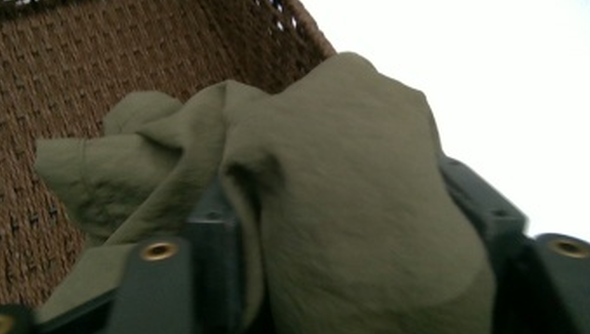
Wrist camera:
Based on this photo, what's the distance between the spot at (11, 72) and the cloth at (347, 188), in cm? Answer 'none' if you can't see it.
approx. 30.1 cm
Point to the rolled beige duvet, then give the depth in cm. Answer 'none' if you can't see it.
none
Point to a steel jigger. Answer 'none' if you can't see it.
none
